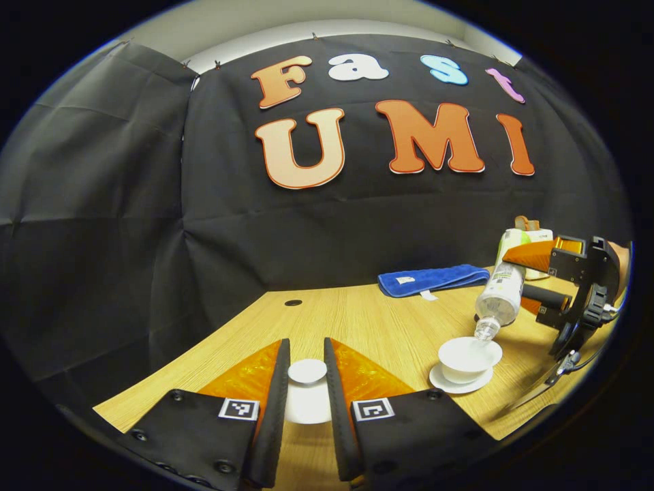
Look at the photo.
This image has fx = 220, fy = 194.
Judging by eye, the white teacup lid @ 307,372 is 10 centimetres from the camera.
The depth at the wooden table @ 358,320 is 50 centimetres.
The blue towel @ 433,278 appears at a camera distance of 64 centimetres.
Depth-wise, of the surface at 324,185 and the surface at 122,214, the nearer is the surface at 122,214.
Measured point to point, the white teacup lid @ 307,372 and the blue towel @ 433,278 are 65 centimetres apart.
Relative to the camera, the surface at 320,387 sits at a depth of 9 centimetres.
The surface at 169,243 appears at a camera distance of 58 centimetres.
